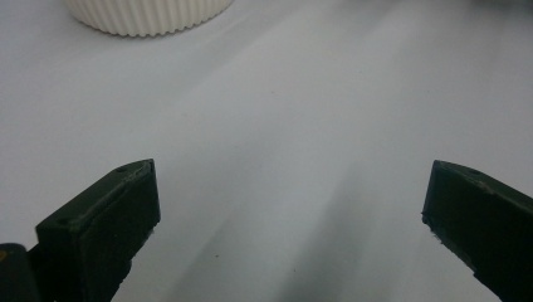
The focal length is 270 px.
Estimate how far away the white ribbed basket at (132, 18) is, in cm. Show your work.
Physical size: about 9.7 cm
Edge pixels: (77, 18), (210, 18)
Size in pixels = 210 - 77 = 133 px
Distance = focal length * physical size / size in pixels = 270 * 9.7 / 133 = 19.7 cm
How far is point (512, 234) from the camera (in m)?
0.064
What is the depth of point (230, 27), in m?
0.229
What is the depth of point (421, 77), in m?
0.214
